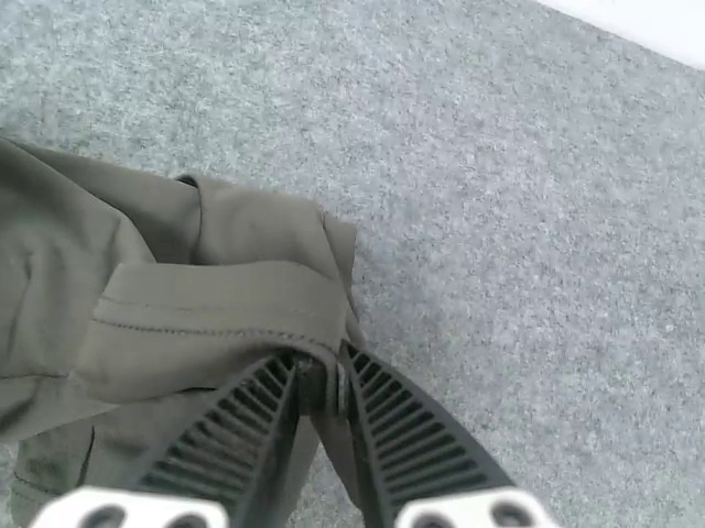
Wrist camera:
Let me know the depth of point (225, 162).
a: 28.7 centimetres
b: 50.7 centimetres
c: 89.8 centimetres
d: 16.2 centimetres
a
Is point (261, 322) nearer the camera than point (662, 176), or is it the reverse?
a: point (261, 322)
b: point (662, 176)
a
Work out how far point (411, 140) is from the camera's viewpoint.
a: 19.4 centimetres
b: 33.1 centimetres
b
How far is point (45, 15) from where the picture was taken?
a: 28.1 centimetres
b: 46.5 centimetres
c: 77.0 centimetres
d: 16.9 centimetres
a
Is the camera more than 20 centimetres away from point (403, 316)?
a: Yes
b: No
a
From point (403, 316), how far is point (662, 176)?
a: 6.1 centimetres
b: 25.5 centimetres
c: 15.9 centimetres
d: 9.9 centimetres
b
